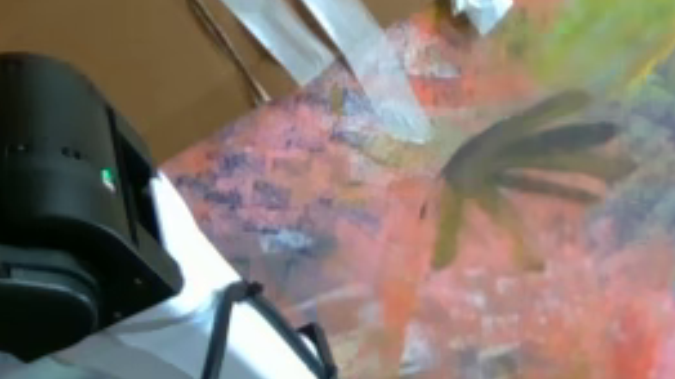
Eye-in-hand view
What distance is the spot at column 222, row 284 from the camera at? Around 31.2 centimeters.
what depth is the spot at column 573, row 199 at Around 111.7 centimeters.
The spot at column 647, row 70 is how far from the camera? Around 104.0 centimeters.
